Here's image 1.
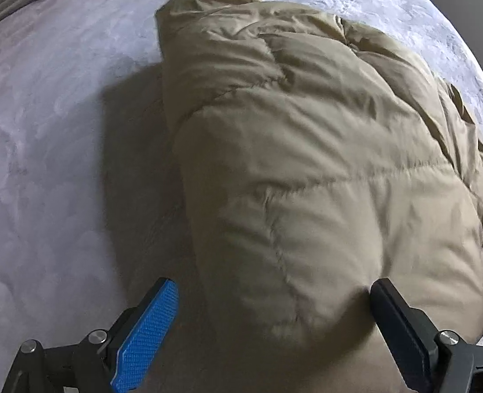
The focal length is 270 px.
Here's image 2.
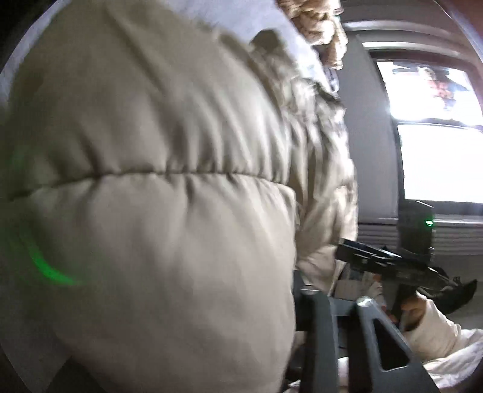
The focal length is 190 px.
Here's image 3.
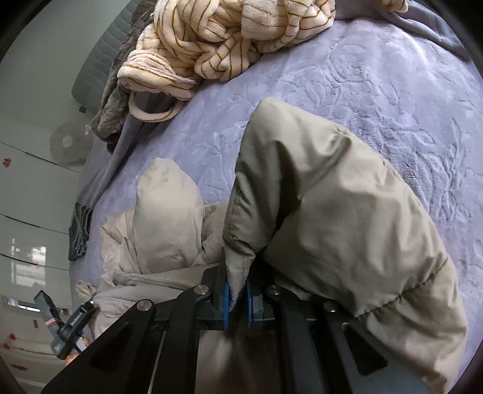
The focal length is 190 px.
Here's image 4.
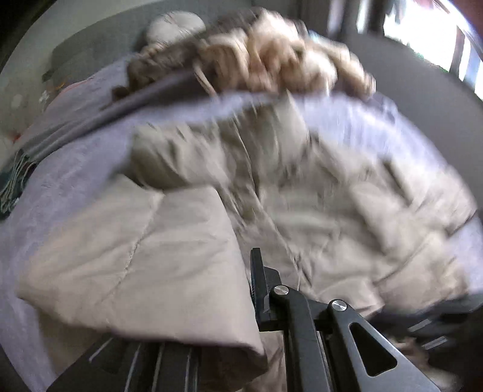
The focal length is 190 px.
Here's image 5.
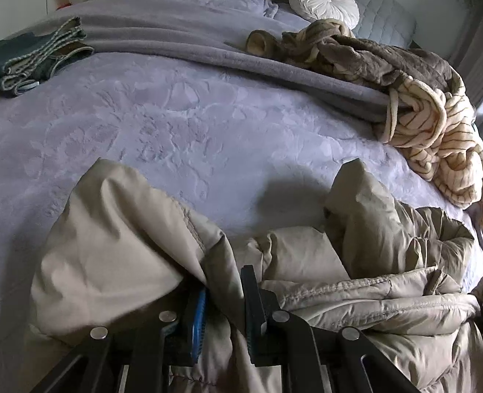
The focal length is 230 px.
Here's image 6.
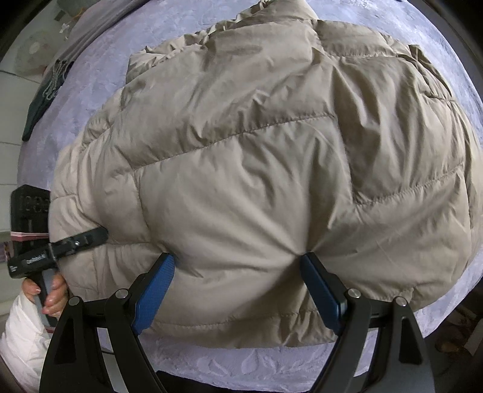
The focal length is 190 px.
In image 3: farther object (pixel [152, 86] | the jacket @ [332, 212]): pixel [152, 86]
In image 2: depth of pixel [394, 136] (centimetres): 94
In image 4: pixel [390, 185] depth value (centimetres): 21
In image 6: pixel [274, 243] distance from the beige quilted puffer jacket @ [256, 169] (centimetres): 5
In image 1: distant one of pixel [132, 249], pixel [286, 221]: pixel [132, 249]
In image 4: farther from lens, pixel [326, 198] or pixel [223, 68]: pixel [223, 68]
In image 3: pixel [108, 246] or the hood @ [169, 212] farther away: pixel [108, 246]
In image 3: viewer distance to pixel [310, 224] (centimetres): 6
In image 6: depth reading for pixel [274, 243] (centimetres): 11
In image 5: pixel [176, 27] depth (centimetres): 36
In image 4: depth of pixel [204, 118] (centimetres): 33
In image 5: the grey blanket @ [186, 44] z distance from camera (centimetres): 31
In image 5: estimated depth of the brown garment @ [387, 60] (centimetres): 27
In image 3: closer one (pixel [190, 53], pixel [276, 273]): pixel [276, 273]
